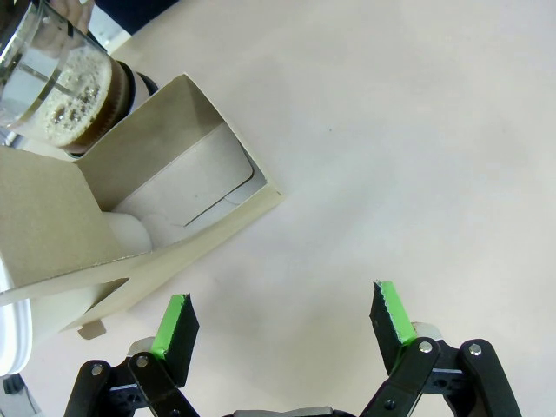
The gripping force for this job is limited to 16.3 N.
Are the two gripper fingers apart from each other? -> Yes, the two fingers are apart.
What's the camera's distance to the drink @ <82, 105> in millimeters? Number only. -> 182
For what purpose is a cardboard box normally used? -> Holding or packaging items.
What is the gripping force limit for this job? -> The gripping force limit is 16.3 N.
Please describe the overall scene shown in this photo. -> An open cardboard box lies on a pale surface, with a clear vessel holding a frothy brown liquid beside it. A white object is partly visible at the left edge. Two black gripper fingers with green inner pads extend into view from the bottom.
